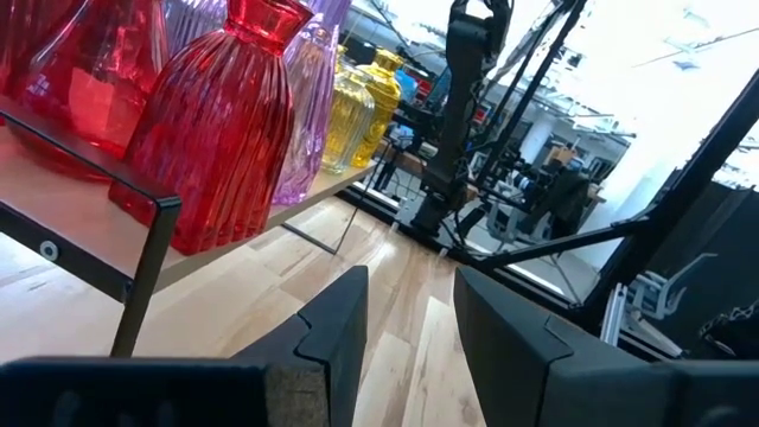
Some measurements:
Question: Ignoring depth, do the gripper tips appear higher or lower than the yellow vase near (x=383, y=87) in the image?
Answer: In the image, the gripper tips appear lower than the yellow vase near (x=383, y=87).

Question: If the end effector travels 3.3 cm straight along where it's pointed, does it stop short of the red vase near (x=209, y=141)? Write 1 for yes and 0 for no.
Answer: 1

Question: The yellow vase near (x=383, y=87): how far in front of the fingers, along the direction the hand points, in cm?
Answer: About 32.0 cm.

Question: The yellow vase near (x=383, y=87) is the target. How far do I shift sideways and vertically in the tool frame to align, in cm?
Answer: The gripper should go 1.0 cm left and 4.6 cm up.

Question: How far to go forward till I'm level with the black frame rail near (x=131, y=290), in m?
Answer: About 0.021 m, forward only.

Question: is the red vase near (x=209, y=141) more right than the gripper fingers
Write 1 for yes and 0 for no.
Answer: 0

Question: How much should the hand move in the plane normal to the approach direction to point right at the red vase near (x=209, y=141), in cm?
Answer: The sideways and vertical offset from the gripper's axis to the red vase near (x=209, y=141) is 8.0 cm left and 3.1 cm up.

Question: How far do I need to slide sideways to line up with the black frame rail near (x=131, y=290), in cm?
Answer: 9.9 cm left, roughly.

